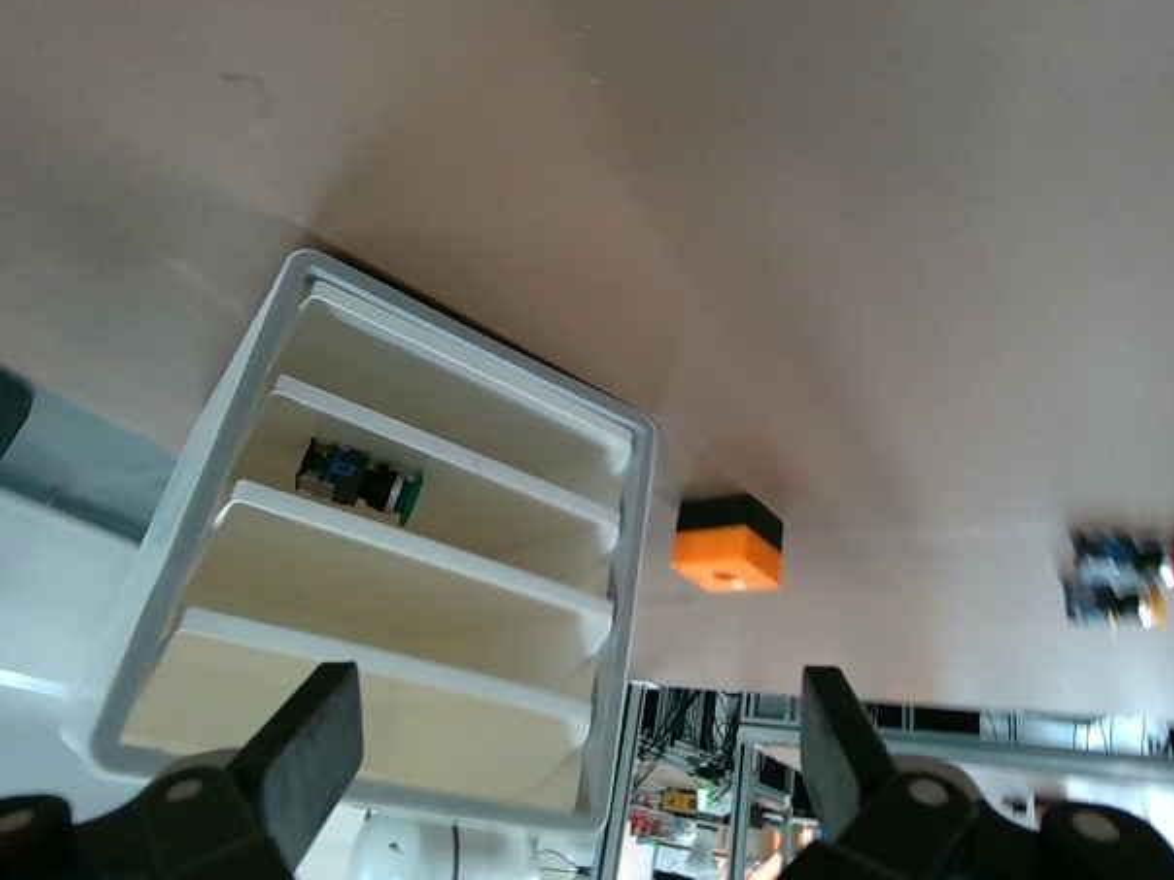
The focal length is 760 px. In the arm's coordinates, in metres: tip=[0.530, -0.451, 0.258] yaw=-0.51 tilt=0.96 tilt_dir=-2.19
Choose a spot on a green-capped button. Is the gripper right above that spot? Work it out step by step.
Green-capped button: at (360, 478)
Where the gripper would land: (688, 10)
Offset right in the picture ~ -0.193 m
Offset up in the picture ~ -0.270 m
Picture right, in the arm's axes = (cos(yaw), sin(yaw)) = (cos(-0.51), sin(-0.51)) = (0.873, -0.488)
Picture up, in the arm's axes = (-sin(yaw), cos(yaw)) = (0.488, 0.873)
Move = offset right * picture right + offset up * picture up = -0.193 * (0.873, -0.488) + (-0.270) * (0.488, 0.873) = (-0.300, -0.142) m
Goal = tip + move = (0.530, -0.451) + (-0.300, -0.142) = (0.230, -0.593) m
Length of the move = sqrt((-0.300)**2 + (-0.142)**2) = 0.332 m
Lined up (within 0.02 m)? 0.332 >= 0.02, so no
